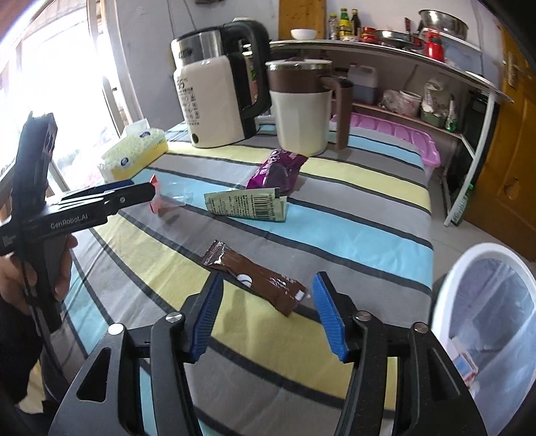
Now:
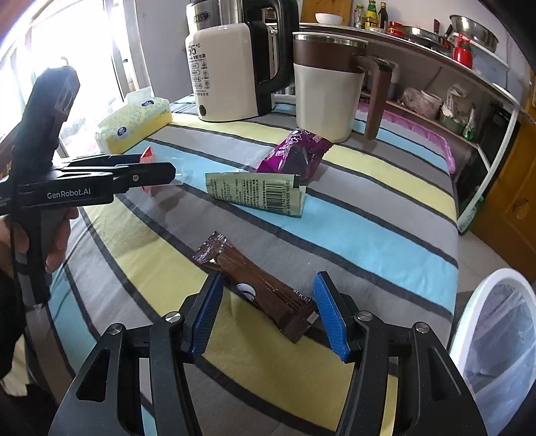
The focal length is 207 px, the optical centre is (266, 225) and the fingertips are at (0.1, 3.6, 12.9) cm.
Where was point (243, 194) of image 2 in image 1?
[236, 207]
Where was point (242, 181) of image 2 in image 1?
[234, 197]
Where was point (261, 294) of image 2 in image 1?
[257, 281]
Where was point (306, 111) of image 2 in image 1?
[285, 131]
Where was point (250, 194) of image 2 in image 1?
[242, 207]
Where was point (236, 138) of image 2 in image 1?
[227, 161]
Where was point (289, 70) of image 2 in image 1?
[266, 96]
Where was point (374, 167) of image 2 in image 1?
[347, 172]
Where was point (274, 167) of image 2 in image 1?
[260, 184]
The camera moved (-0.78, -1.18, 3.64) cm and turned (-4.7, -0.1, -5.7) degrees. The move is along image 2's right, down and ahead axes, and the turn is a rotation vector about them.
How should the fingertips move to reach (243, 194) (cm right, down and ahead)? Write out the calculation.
Same point in image 1: (236, 207)
Lens distortion: small
With the camera's turn undone = (236, 207) rotated by (4.7, 0.1, 5.7) degrees = (239, 187)
Parallax in y = 187 - 194 = -7 px, too small to triangulate
Depth by eye ≈ 16.3 cm
Right of the camera = (x - centre x) × depth / focal length = (243 - 266) × 16.3 / 207 = -1.8 cm
Down from the camera = (y - centre y) × depth / focal length = (194 - 225) × 16.3 / 207 = -2.4 cm
Offset = (right, down, depth) - fingertips = (-1.8, -2.4, 16.3) - (0.1, 3.6, 12.9) = (-1.9, -6.0, 3.4) cm
Between the fingers? no
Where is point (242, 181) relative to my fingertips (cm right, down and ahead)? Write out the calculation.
Same point in image 1: (234, 197)
Lens distortion: small
With the camera's turn undone = (234, 197) rotated by (4.7, 0.1, 5.7) degrees = (238, 176)
Parallax in y = 176 - 181 = -5 px, too small to triangulate
Depth by eye ≈ 15.8 cm
Right of the camera = (x - centre x) × depth / focal length = (242 - 266) × 15.8 / 207 = -1.8 cm
Down from the camera = (y - centre y) × depth / focal length = (181 - 225) × 15.8 / 207 = -3.4 cm
Offset = (right, down, depth) - fingertips = (-1.8, -3.4, 15.8) - (0.1, 3.6, 12.9) = (-1.9, -7.0, 2.9) cm
Between the fingers? no
